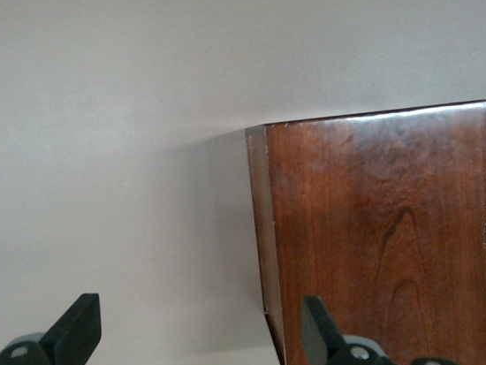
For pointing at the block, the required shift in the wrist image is up.
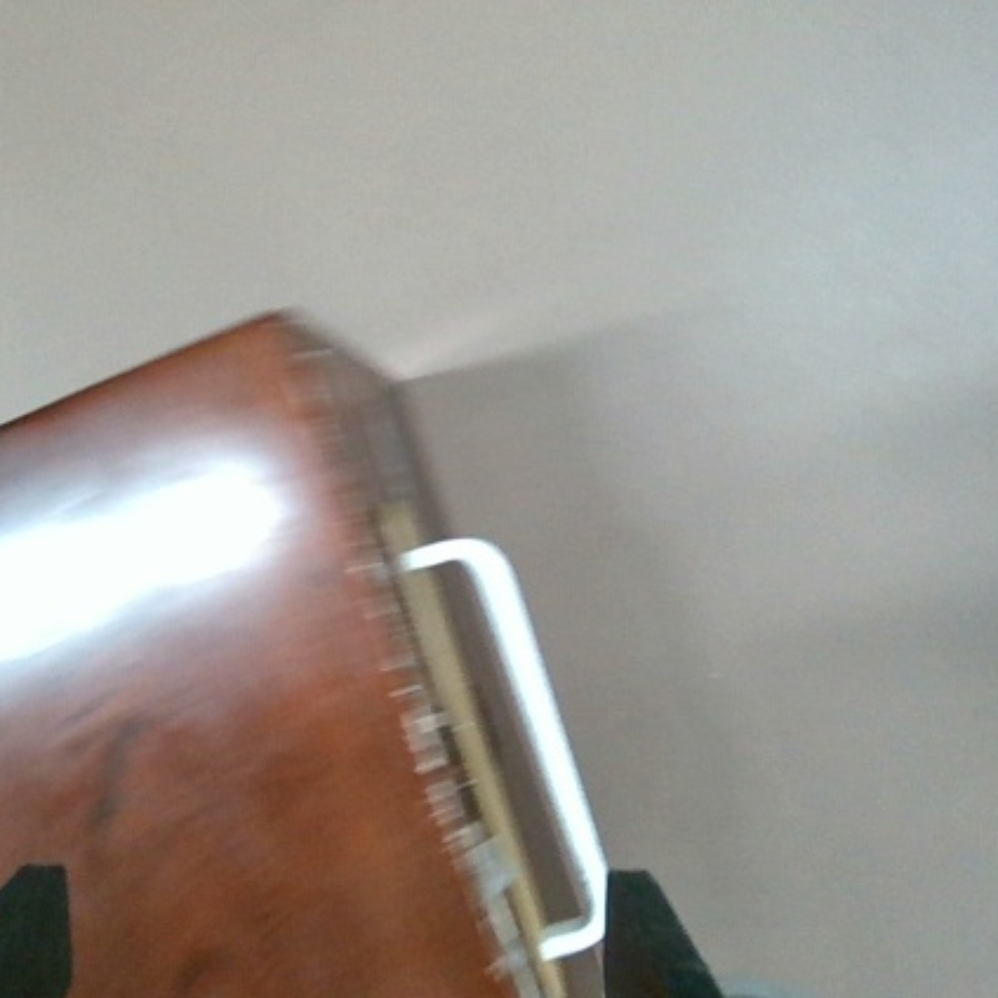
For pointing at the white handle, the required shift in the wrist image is up.
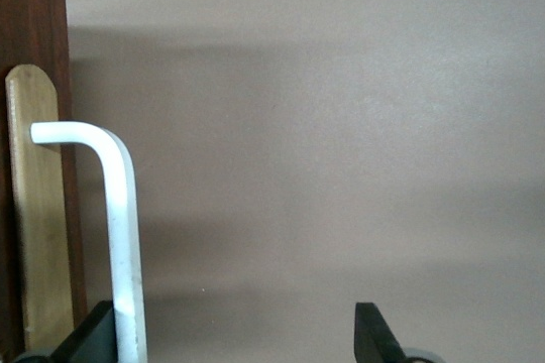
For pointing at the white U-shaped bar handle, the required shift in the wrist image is up.
